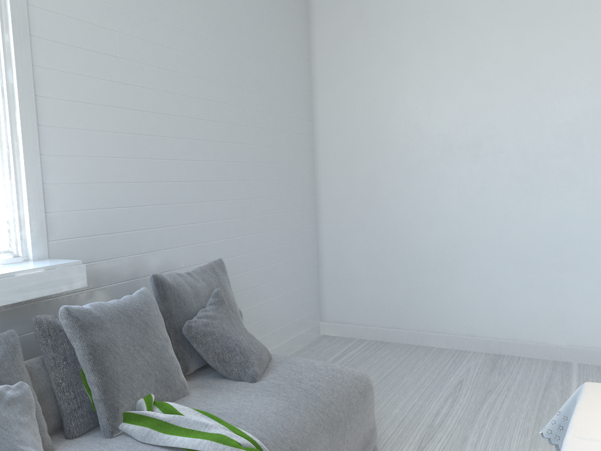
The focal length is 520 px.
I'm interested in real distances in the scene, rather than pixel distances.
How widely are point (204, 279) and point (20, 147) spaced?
121 centimetres

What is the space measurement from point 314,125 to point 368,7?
120cm

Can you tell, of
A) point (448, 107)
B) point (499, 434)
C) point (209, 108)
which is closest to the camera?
point (499, 434)

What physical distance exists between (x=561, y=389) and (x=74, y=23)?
397 cm

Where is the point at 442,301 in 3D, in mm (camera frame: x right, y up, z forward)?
(1313, -614, 4802)

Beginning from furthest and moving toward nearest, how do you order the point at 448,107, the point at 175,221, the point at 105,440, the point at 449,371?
the point at 448,107, the point at 449,371, the point at 175,221, the point at 105,440

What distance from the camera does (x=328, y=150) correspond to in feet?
17.1

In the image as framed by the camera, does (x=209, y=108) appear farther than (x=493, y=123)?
No

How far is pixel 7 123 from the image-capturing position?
2.53 metres

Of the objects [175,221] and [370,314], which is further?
[370,314]

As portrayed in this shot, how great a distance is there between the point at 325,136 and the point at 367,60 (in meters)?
0.82

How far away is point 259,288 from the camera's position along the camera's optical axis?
4.44m

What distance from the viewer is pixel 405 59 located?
4746 millimetres

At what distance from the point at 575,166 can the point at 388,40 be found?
6.48ft

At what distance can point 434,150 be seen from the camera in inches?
185

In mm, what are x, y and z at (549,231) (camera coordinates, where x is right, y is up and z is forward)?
(2061, 27, 4314)

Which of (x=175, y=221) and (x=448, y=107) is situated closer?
(x=175, y=221)

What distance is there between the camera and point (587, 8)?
4.03m

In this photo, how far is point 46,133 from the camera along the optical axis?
8.80 ft

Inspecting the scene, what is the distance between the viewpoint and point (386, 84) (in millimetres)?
4851

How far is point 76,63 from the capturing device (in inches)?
112

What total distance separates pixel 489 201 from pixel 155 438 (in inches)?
137

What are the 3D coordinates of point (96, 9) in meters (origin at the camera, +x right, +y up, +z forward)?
(-1.16, 1.28, 2.95)
